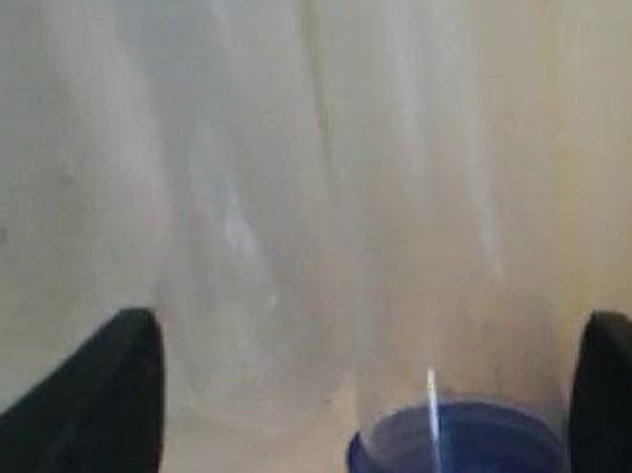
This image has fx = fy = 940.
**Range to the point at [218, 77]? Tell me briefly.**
The camera sees the point at [218, 77] at a depth of 133 mm.

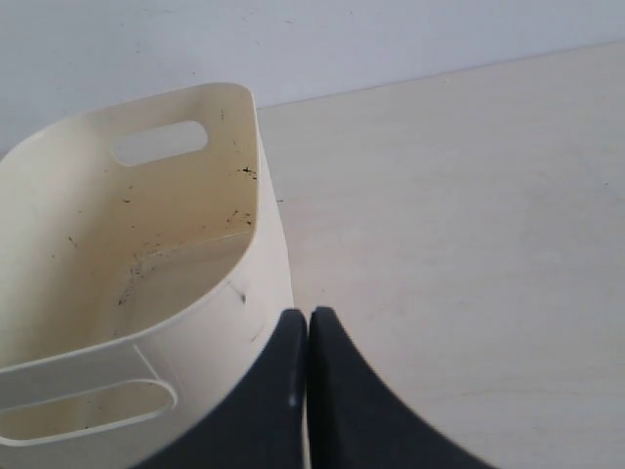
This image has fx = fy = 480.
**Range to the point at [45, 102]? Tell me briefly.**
The camera sees the point at [45, 102] at a depth of 719 mm.

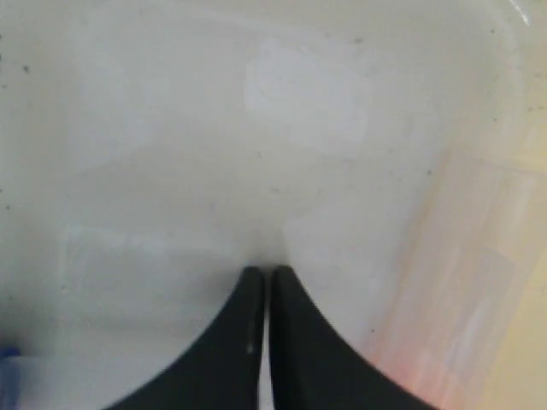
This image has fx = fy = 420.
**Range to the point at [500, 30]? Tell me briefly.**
The camera sees the point at [500, 30] at a depth of 102 mm.

